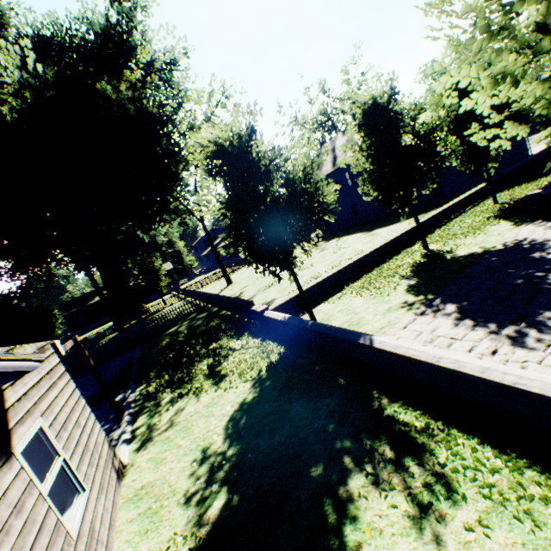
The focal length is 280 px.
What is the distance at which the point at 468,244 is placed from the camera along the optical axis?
37.1ft

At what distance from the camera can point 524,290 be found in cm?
677

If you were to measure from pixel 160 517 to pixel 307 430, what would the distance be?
3.01 meters

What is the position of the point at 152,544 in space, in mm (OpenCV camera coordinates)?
(-1997, 4379, 4484)

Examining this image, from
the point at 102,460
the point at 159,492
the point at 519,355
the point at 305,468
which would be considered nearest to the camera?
the point at 305,468

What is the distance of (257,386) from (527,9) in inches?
315

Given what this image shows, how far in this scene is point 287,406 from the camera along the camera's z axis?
637 cm

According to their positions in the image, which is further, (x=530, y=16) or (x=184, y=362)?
(x=184, y=362)

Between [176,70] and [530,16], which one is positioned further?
[176,70]

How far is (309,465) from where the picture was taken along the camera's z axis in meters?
4.66

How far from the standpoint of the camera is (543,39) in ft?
7.10

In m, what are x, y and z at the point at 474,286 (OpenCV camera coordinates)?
(5.76, 0.31, 7.97)

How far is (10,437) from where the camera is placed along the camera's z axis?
148 inches

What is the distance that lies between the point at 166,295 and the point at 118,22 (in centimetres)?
3927

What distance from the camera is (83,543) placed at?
4070 millimetres

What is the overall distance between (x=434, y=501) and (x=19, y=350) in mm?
6828

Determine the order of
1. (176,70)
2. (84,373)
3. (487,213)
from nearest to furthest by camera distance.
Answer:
(487,213), (84,373), (176,70)

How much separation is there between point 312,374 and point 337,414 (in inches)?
69.7

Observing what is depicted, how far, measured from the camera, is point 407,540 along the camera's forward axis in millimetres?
3186

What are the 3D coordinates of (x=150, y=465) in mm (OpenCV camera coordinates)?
(-2927, 4436, 6438)

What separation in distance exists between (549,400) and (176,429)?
7.69 metres

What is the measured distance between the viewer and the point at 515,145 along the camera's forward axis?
78.7 feet

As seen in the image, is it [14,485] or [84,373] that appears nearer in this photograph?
[14,485]
